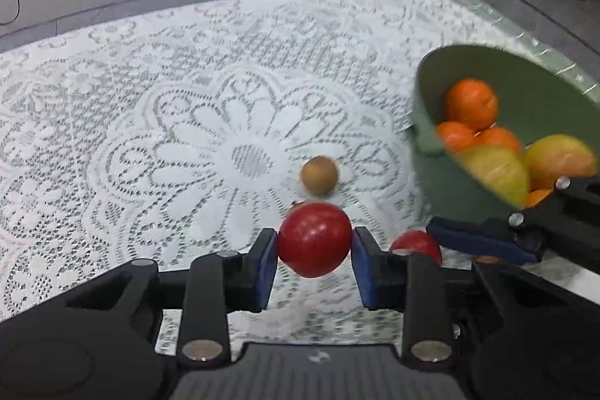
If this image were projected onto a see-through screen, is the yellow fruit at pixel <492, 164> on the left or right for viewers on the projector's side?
right
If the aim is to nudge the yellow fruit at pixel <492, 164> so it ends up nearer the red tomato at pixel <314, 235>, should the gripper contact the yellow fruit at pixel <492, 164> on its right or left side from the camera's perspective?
right
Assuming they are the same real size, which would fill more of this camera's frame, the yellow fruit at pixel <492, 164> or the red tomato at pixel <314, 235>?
the red tomato
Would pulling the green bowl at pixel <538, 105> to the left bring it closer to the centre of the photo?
yes
